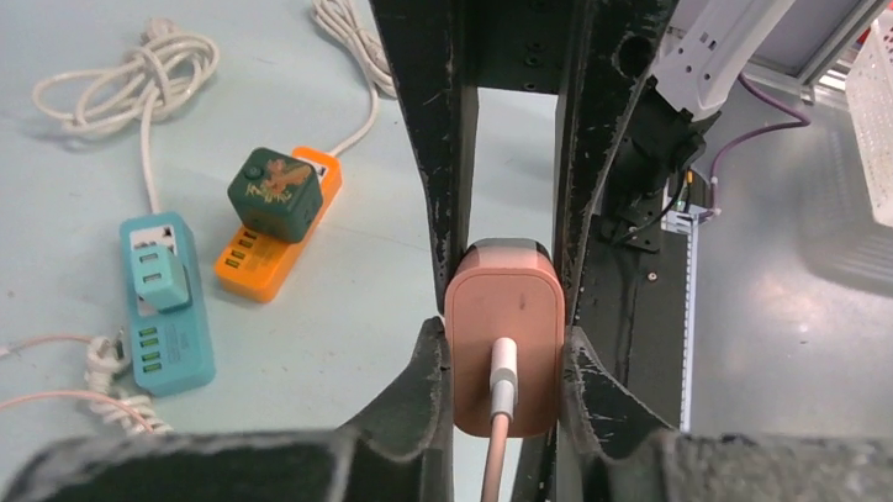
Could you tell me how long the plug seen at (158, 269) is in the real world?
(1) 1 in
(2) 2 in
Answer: 2
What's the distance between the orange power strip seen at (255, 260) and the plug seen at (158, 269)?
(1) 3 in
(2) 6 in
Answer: 1
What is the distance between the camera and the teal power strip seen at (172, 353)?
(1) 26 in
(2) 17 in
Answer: 2
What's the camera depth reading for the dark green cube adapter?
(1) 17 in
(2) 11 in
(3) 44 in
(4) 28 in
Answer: 1
